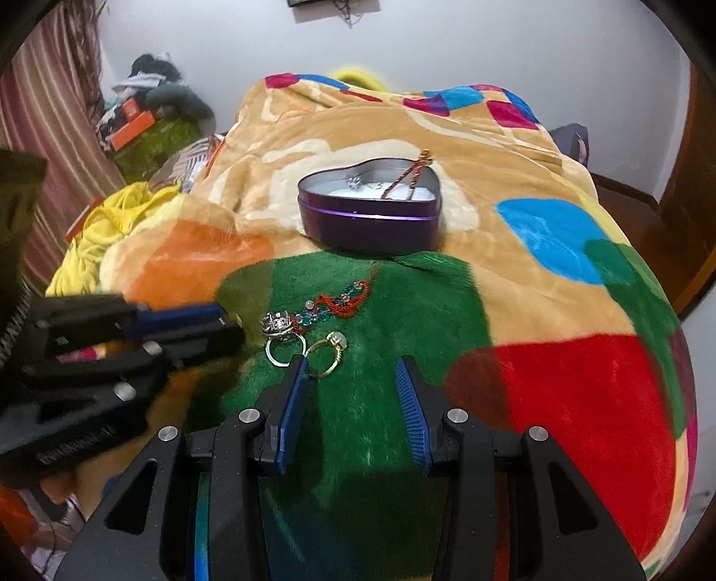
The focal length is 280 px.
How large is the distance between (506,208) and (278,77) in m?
0.66

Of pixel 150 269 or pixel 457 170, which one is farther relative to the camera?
pixel 457 170

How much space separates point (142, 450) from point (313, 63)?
1530 millimetres

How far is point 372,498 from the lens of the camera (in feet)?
0.27

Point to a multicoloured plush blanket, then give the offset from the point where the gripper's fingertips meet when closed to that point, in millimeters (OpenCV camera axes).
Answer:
[560, 389], offset (91, 5, -40)

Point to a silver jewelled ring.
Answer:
[280, 323]

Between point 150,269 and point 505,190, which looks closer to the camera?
point 150,269

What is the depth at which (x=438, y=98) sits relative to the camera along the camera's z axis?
0.54 meters

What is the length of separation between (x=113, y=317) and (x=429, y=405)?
15.0cm

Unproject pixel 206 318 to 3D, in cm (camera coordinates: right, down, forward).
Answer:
(-7.1, 1.1, 12.5)

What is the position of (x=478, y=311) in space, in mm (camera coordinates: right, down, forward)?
(63, 8, 125)

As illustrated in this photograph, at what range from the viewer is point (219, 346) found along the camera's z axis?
116mm

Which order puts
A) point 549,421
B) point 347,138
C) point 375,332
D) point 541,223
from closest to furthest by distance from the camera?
point 549,421 < point 375,332 < point 541,223 < point 347,138

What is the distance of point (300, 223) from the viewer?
0.20 metres

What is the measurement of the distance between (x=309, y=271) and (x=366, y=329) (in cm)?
5.8

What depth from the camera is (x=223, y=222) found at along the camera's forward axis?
206 millimetres

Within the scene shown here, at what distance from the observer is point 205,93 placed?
1.16 meters

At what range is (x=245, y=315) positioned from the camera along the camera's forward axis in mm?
149

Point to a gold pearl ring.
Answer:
(330,352)

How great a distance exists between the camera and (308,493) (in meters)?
0.09
